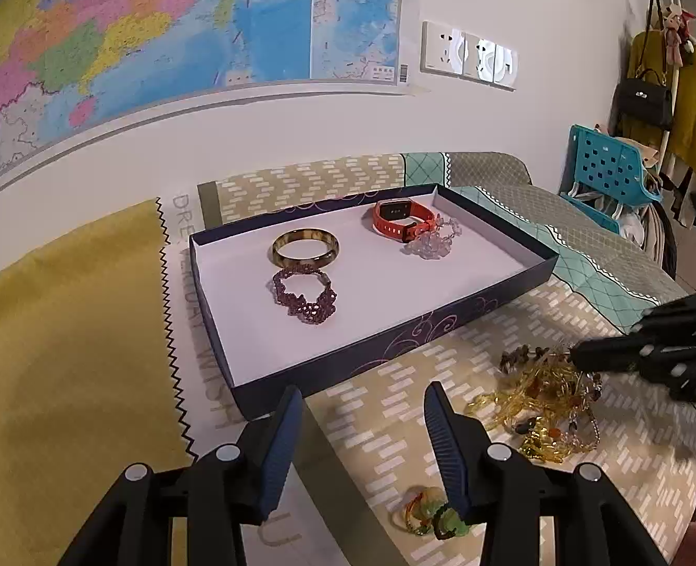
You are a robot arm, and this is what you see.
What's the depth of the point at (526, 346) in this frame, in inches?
7.9 in
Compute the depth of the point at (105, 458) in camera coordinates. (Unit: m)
0.125 m
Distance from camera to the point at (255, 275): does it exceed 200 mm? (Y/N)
Y
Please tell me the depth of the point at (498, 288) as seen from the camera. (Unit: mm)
220 mm
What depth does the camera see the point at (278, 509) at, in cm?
12.1 cm
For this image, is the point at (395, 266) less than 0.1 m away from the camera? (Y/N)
N
